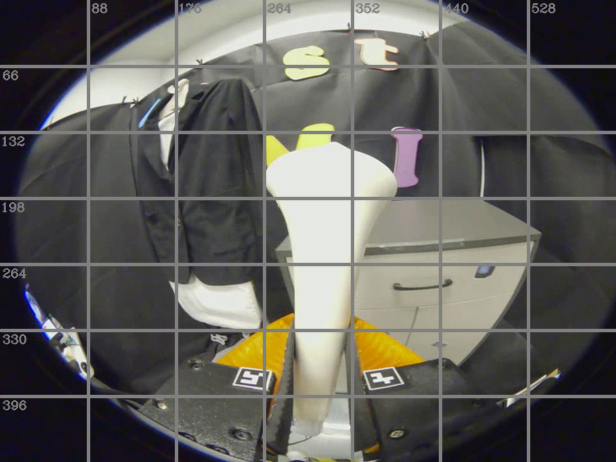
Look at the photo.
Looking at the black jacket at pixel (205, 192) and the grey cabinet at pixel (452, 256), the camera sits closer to the grey cabinet.
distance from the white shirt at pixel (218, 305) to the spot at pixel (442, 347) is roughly 65 cm
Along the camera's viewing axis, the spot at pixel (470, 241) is 28 cm out.
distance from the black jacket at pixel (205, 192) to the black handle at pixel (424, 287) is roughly 52 cm
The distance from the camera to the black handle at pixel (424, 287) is 32 cm.
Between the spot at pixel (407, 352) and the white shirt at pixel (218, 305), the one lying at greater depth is the white shirt at pixel (218, 305).
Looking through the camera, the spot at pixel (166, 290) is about 107 cm away.
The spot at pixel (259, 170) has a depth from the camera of 45 cm.
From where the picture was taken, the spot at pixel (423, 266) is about 33 cm away.
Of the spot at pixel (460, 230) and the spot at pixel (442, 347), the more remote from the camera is the spot at pixel (442, 347).
